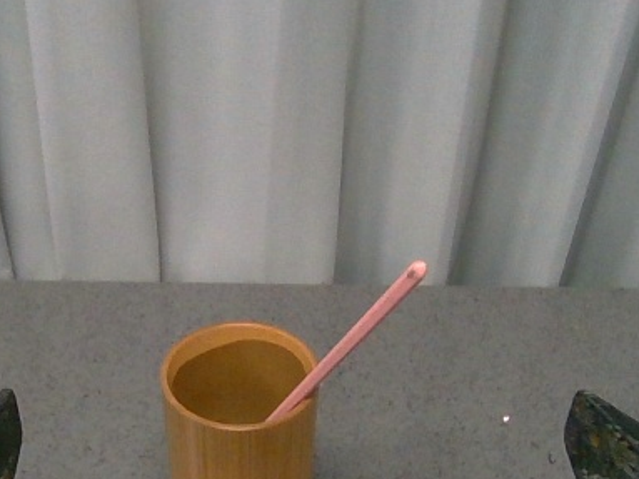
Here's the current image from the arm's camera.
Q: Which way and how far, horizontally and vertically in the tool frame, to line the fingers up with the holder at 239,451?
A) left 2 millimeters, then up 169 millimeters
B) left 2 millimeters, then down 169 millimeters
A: B
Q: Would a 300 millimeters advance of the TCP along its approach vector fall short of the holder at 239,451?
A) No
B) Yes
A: A
